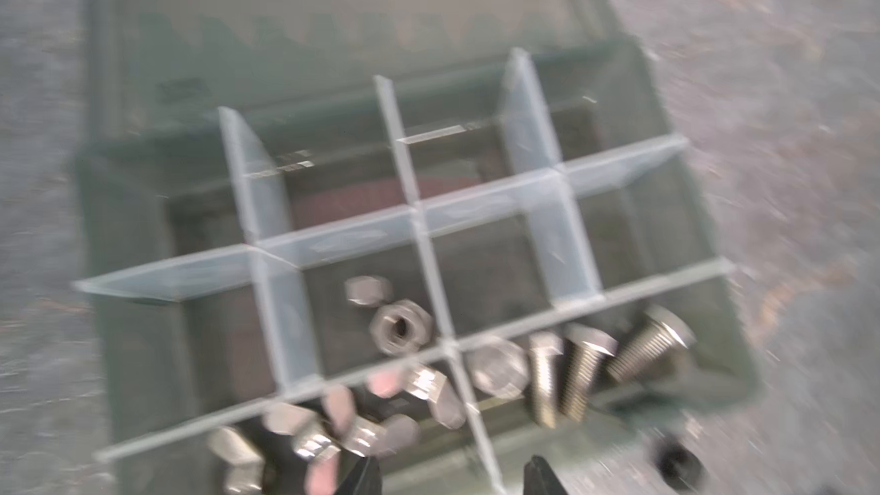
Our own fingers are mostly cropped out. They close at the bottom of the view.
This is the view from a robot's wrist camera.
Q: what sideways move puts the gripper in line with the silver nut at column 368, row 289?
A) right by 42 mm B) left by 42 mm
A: B
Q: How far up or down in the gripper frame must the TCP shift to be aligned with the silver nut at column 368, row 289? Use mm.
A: Up by 5 mm
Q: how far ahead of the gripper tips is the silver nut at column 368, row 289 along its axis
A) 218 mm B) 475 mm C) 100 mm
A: C
